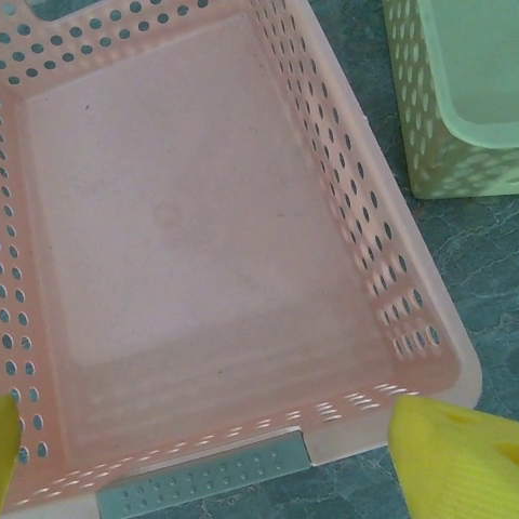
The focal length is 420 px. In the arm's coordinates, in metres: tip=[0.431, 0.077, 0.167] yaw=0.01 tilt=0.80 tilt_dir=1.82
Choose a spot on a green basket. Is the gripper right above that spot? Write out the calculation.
Green basket: pixel (466, 56)
Spot straight below the gripper: (268, 403)
Error right in the picture ~ 0.134 m
Error up in the picture ~ 0.204 m
Picture right, in the arm's axes = (cos(yaw), sin(yaw)) = (cos(0.01), sin(0.01)) = (1.000, 0.010)
Picture up, in the arm's axes = (-sin(yaw), cos(yaw)) = (-0.010, 1.000)
Move = error right * picture right + error up * picture up = 0.134 * (1.000, 0.010) + 0.204 * (-0.010, 1.000) = (0.132, 0.205) m
New position = tip + move = (0.431, 0.077) + (0.132, 0.205) = (0.563, 0.282) m
Length of the move = sqrt(0.132**2 + 0.205**2) = 0.244 m
Lined up (within 0.02 m)? 0.244 >= 0.02, so no
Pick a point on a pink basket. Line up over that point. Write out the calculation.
Pink basket: pixel (175, 254)
Spot straight below the gripper: (268, 403)
Error right in the picture ~ -0.052 m
Error up in the picture ~ 0.088 m
Picture right, in the arm's axes = (cos(yaw), sin(yaw)) = (cos(0.01), sin(0.01)) = (1.000, 0.010)
Picture up, in the arm's axes = (-sin(yaw), cos(yaw)) = (-0.010, 1.000)
Move = error right * picture right + error up * picture up = -0.052 * (1.000, 0.010) + 0.088 * (-0.010, 1.000) = (-0.053, 0.087) m
New position = tip + move = (0.431, 0.077) + (-0.053, 0.087) = (0.378, 0.164) m
Length of the move = sqrt((-0.053)**2 + 0.087**2) = 0.102 m
Lined up before the move (within 0.02 m)? 0.102 >= 0.02, so no
